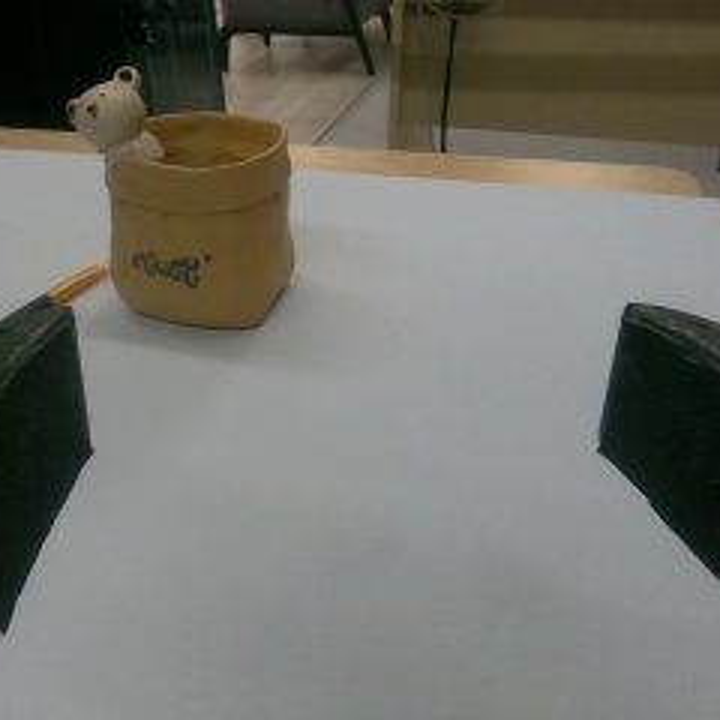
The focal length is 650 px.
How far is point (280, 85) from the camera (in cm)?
312.0
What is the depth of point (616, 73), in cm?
136.0
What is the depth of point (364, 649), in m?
0.172
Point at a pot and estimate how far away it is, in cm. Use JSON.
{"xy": [205, 220], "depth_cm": 26.3}
